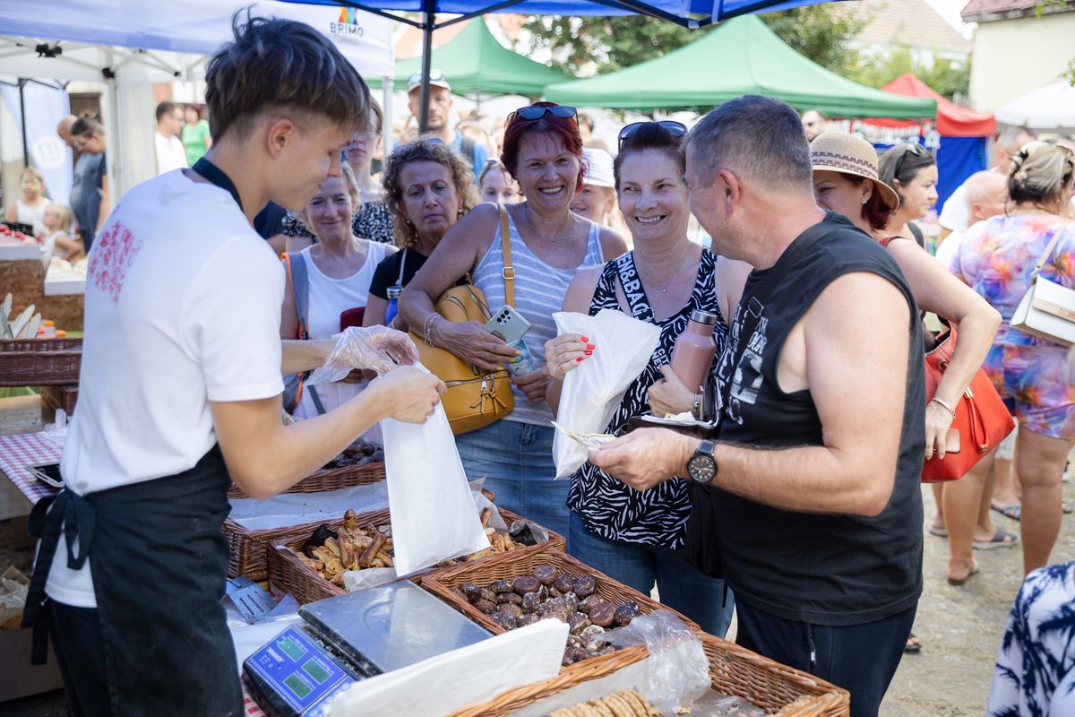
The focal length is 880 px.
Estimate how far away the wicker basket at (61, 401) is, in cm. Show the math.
Edge pixels: (39, 393), (78, 393)
Actual size across the line of sight ≈ 16.7 cm
Apparent size = 78 − 39 = 39 px
Distance from the camera = focal length × actual size / apparent size = 880 × 16.7 / 39 = 376.8 cm
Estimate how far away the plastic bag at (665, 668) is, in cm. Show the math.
Edge pixels: (632, 618), (692, 704)
Actual size across the line of sight ≈ 20.4 cm
Apparent size = √((692 − 632)² + (704 − 618)²) = 105 px
Distance from the camera = focal length × actual size / apparent size = 880 × 20.4 / 105 = 171.0 cm
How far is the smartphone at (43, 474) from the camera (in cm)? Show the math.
Edge pixels: (27, 469), (60, 469)
Actual size across the line of sight ≈ 10.5 cm
Apparent size = 60 − 27 = 33 px
Distance from the camera = focal length × actual size / apparent size = 880 × 10.5 / 33 = 280.0 cm
